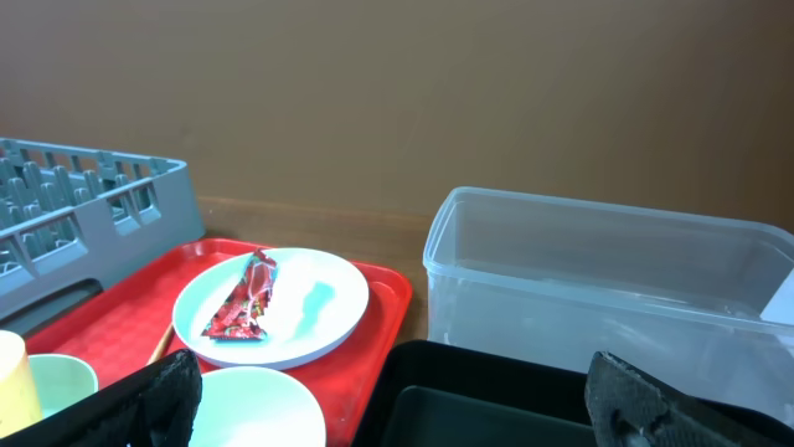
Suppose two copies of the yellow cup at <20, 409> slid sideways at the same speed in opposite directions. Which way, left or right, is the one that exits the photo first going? left
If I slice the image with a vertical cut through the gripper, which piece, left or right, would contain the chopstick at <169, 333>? left
